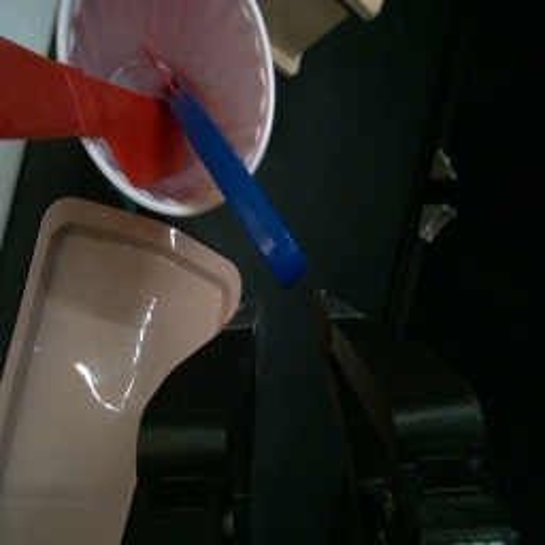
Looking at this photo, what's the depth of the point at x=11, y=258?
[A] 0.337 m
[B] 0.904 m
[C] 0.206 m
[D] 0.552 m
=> [C] 0.206 m
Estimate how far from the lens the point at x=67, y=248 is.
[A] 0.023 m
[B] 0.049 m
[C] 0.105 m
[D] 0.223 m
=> [D] 0.223 m
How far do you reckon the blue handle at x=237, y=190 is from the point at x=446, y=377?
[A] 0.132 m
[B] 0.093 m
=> [B] 0.093 m
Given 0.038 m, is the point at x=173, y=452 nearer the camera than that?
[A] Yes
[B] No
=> [B] No
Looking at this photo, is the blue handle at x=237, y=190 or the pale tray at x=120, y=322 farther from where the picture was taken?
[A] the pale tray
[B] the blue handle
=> [A] the pale tray
